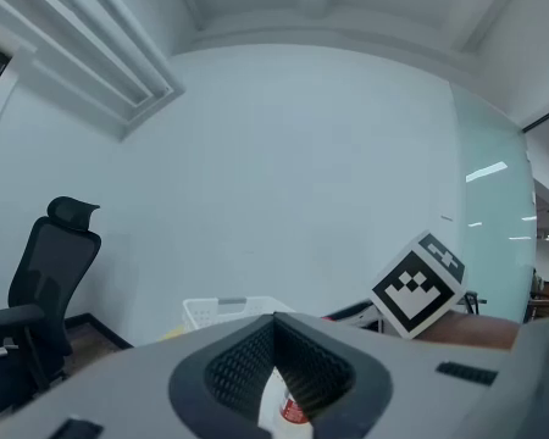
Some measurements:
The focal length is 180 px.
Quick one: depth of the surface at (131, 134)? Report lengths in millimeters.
Along the camera's viewing axis, the surface at (131, 134) is 1178 millimeters out.
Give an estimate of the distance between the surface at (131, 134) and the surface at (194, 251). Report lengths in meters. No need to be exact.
The segment joining the surface at (131, 134) and the surface at (194, 251) has a length of 1.12 meters.
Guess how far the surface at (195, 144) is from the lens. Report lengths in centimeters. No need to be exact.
The camera sees the surface at (195, 144) at a depth of 107 centimeters.
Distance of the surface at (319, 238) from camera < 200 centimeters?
Yes
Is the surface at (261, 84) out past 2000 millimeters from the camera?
No
